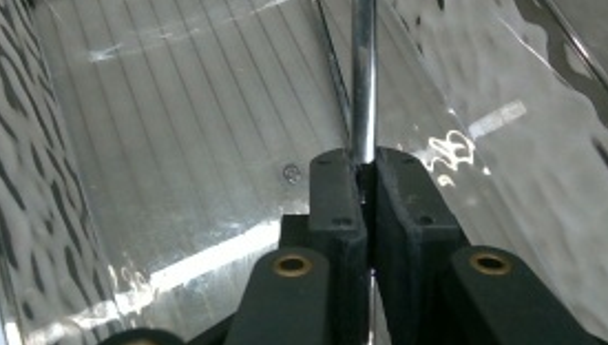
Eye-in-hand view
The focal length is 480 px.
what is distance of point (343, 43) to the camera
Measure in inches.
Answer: 8.3
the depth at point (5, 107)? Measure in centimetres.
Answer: 13.7
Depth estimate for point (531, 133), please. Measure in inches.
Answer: 6.2
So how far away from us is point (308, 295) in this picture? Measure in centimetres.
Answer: 6.6
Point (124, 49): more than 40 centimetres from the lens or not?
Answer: no
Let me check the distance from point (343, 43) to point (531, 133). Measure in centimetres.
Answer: 9.0
